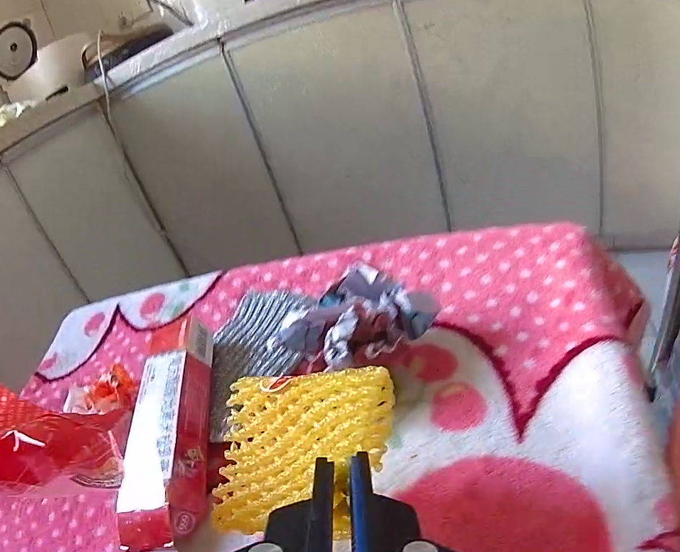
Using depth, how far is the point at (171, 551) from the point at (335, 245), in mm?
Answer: 1016 millimetres.
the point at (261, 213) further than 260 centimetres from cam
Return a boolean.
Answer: False
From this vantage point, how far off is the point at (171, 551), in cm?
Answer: 17.8 centimetres.
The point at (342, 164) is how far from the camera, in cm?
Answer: 103.0 centimetres.
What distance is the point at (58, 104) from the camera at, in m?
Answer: 0.845 metres.
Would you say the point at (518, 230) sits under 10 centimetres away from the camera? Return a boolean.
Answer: False
